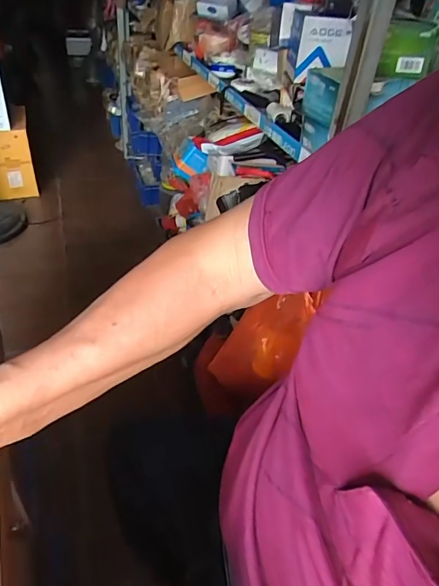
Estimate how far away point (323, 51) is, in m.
0.696
